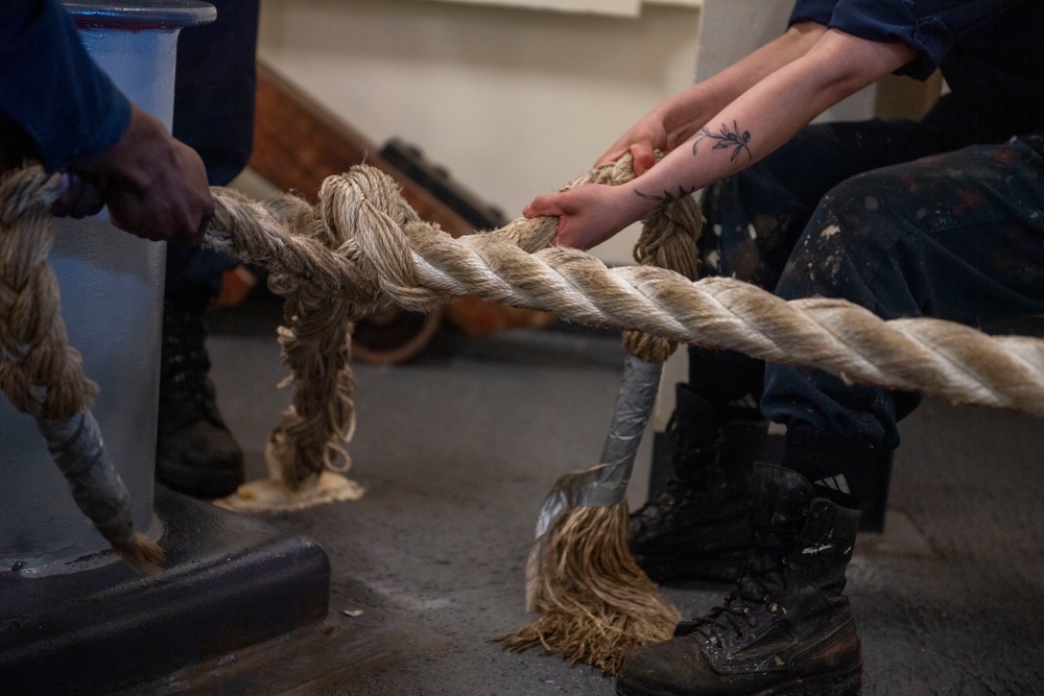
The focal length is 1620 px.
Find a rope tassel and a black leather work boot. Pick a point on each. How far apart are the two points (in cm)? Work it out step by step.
Rope tassel: pixel (596, 552), depth ≈ 204.5 cm
Black leather work boot: pixel (191, 409), depth ≈ 234.1 cm
Offset across the image ≈ 59.5 cm
Depth offset = 234.1 − 204.5 = 29.6 cm
Total distance = √(offset across the image² + depth offset²) = √(59.5² + 29.6²) = 66.5 cm
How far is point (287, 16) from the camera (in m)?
3.422
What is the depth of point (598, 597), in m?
2.020
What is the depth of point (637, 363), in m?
2.046
